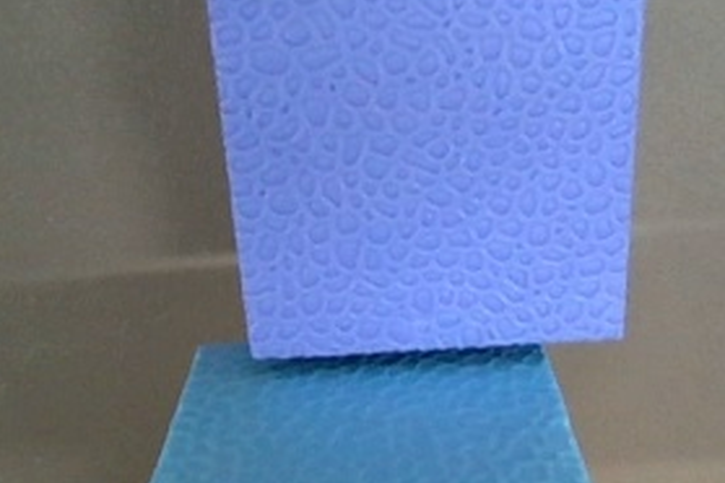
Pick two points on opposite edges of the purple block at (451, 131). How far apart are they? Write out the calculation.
True span ≈ 6.0 cm
Edge pixels: (228, 142), (635, 123)
Span in pixels = sqrt((635 - 228)^2 + (142 - 123)^2) = 407 px
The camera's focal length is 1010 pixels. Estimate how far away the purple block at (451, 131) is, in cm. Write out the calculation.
Distance from the camera = focal length * true span / span in pixels = 1010 * 6.0 / 407 = 14.9 cm
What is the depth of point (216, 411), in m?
0.150
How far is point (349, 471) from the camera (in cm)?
13.4
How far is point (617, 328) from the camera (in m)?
0.164
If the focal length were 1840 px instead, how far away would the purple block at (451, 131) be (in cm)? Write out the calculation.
Distance from the camera = focal length * true span / span in pixels = 1840 * 6.0 / 407 = 27.1 cm
